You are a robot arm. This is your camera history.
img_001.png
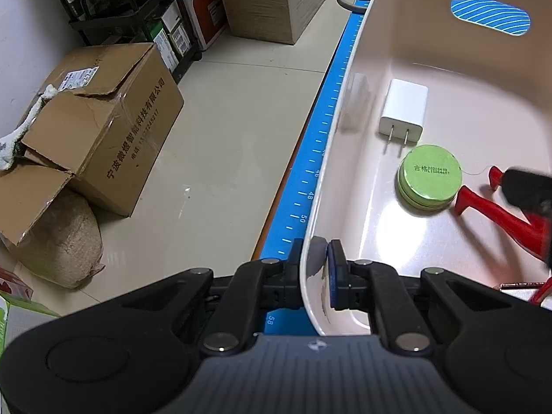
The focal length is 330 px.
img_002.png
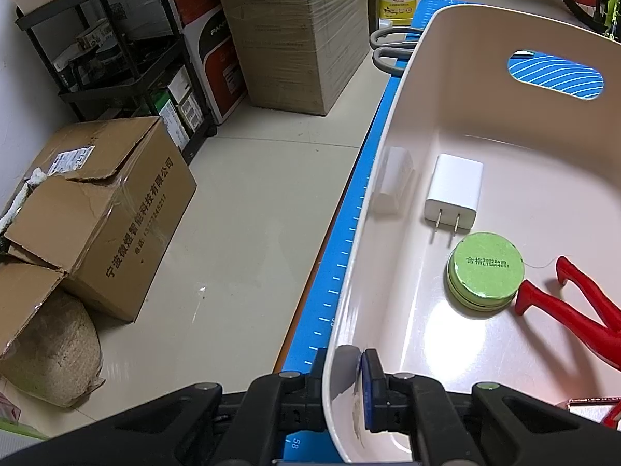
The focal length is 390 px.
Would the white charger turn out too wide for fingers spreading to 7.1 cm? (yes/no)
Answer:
no
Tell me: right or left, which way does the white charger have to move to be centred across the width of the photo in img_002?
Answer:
left
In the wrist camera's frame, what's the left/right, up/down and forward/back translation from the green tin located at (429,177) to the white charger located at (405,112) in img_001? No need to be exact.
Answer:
1 cm to the left; 5 cm up; 3 cm forward
